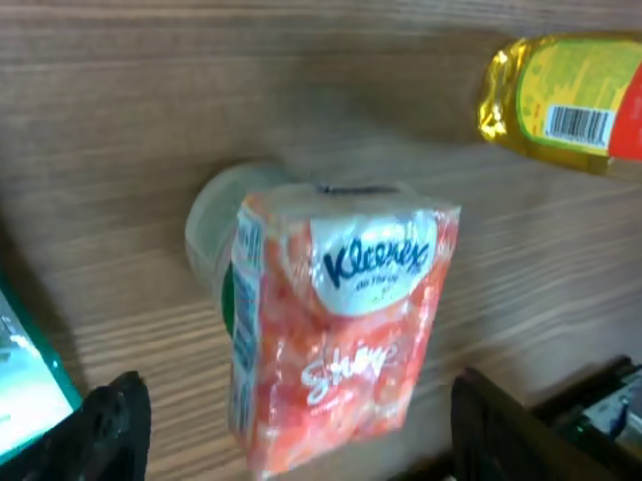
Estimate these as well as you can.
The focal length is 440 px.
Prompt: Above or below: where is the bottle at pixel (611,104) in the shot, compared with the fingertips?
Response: Above

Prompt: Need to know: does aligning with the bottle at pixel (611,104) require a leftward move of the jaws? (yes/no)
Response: No

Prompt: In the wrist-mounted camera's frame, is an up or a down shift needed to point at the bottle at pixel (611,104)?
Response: up

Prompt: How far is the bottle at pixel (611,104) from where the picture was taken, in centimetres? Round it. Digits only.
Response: 18

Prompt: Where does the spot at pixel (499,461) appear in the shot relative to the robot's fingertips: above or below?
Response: Below

